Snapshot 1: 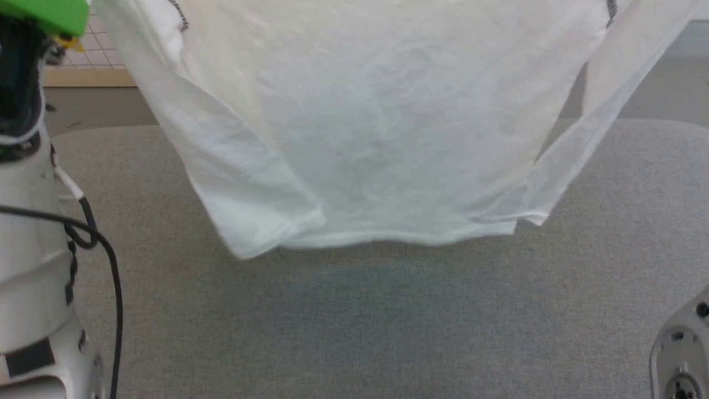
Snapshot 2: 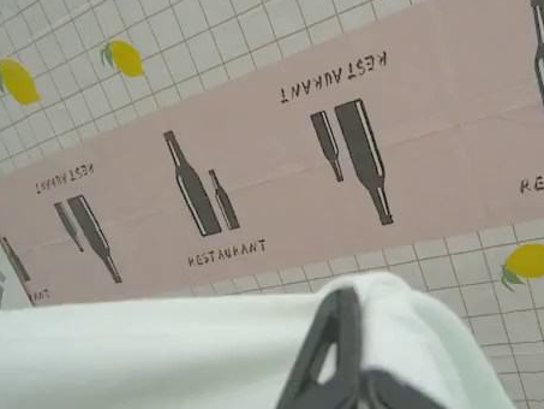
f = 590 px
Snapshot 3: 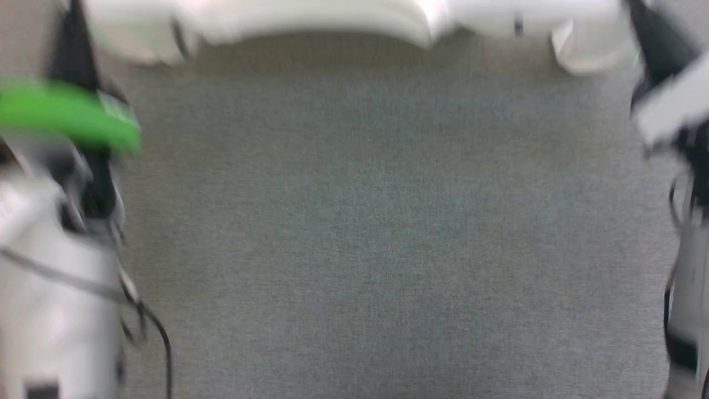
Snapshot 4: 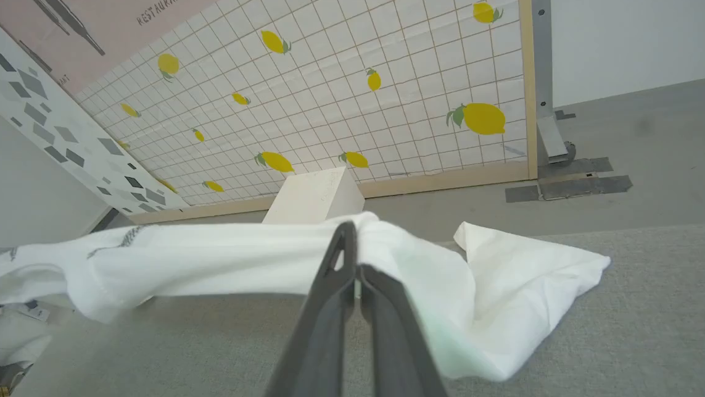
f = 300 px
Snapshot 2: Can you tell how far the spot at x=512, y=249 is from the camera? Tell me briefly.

The camera is 0.781m from the spot at x=512, y=249.

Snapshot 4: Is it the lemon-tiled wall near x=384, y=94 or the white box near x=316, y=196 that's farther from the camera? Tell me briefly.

Farther: the white box

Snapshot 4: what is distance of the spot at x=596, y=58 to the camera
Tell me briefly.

It's roughly 0.693m from the lens.

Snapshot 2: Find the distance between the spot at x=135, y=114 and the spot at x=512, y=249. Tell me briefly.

Close to 0.648m.

